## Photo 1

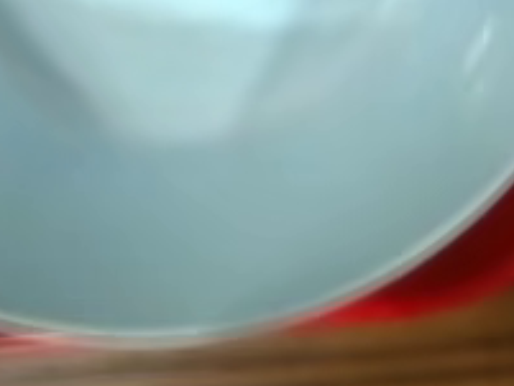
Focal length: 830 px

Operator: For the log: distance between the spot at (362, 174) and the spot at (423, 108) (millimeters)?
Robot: 14 mm
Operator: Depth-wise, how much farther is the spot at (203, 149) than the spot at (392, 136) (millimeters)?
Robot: 21 mm
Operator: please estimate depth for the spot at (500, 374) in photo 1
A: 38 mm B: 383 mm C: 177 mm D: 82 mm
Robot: C
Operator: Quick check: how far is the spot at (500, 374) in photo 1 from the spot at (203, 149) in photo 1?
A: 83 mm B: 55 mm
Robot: A
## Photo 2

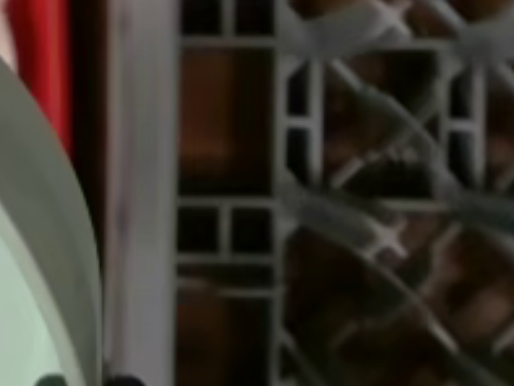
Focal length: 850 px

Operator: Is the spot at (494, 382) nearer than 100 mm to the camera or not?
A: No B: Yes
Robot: A
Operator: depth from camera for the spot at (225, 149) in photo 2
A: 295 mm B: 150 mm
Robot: A
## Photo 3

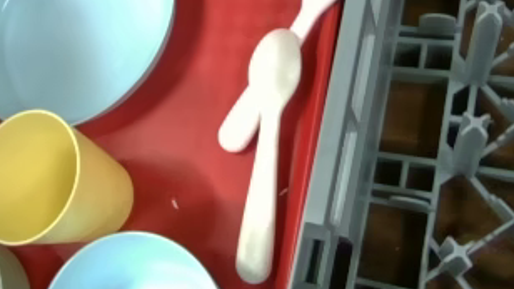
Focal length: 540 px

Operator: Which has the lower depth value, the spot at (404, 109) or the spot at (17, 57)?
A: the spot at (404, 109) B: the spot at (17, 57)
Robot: A
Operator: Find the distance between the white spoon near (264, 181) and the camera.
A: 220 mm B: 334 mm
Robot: B
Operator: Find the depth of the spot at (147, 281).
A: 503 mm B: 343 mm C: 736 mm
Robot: B
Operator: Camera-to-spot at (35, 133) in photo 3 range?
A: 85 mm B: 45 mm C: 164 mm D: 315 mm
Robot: D
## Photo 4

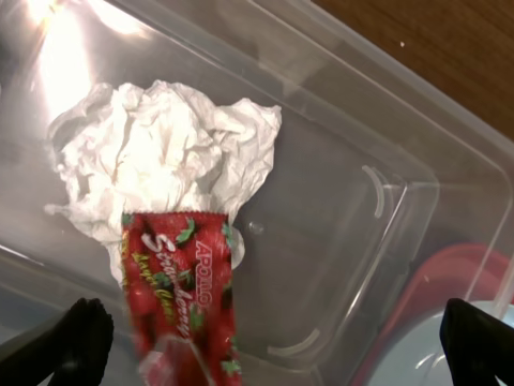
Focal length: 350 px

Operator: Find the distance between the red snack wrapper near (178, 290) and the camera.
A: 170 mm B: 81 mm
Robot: A
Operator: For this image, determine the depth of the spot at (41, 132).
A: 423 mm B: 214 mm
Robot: B
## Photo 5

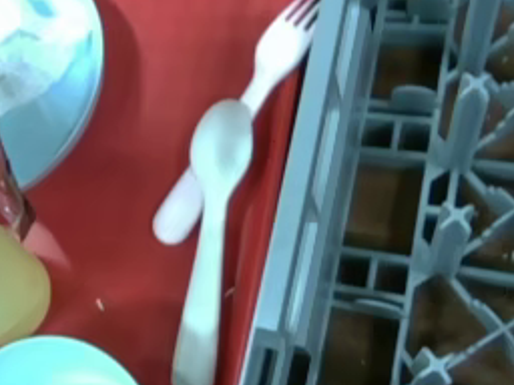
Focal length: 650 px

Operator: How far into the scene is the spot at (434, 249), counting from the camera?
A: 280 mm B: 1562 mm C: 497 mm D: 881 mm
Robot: A
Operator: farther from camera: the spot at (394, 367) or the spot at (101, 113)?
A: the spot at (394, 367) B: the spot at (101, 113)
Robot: B
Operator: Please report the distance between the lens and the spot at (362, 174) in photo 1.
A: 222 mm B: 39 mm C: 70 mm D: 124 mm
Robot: D
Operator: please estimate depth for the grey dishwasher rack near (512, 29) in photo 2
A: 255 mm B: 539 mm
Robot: A
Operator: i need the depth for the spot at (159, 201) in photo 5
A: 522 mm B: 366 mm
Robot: B
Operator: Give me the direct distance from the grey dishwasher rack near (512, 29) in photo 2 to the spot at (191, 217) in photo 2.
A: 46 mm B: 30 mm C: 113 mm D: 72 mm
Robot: C
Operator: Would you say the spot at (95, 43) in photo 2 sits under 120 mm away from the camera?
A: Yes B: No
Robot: B
